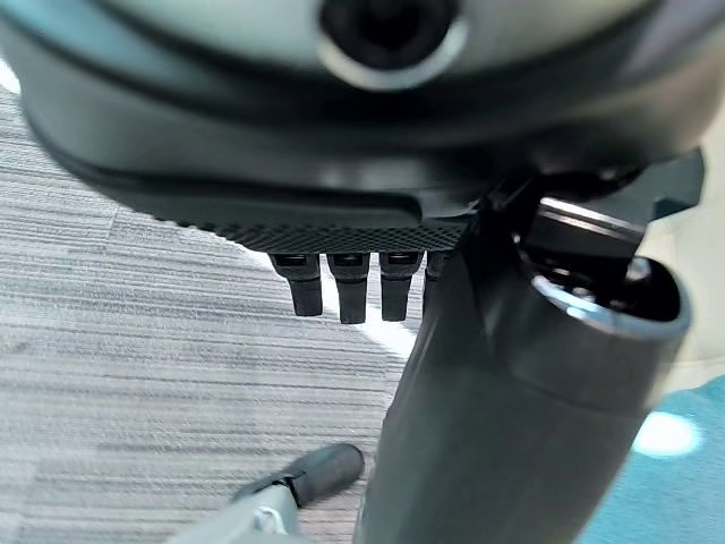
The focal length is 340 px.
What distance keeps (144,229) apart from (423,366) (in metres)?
0.65

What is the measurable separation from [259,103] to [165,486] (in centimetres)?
64.0

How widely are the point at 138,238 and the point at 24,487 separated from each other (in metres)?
0.40

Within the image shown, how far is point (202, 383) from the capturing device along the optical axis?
0.55 meters

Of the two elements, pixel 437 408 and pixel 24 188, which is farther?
pixel 24 188

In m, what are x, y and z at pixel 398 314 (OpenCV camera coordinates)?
(0.010, 0.016, 0.183)

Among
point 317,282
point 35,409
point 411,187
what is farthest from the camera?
point 35,409

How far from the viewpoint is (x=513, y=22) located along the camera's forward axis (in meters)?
0.04

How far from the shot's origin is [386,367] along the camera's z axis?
59.5 cm

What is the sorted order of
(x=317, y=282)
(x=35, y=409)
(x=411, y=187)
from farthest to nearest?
(x=35, y=409), (x=317, y=282), (x=411, y=187)

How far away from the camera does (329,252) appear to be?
10.2cm

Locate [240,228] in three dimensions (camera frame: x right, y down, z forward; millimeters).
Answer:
(-31, -13, 76)

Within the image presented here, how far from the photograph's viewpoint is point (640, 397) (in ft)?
0.20

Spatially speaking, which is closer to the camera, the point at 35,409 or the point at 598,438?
the point at 598,438

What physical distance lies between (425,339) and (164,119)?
6.4 cm

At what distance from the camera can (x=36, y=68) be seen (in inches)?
1.77

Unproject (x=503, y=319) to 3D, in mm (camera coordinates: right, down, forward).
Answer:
(23, 6, 64)

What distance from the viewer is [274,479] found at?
1.743 ft

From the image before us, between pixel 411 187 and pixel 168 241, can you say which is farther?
pixel 168 241

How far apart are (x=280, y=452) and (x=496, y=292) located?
0.57 metres

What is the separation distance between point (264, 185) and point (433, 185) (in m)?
0.03

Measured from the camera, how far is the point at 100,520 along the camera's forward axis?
489mm

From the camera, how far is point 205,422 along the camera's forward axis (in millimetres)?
536
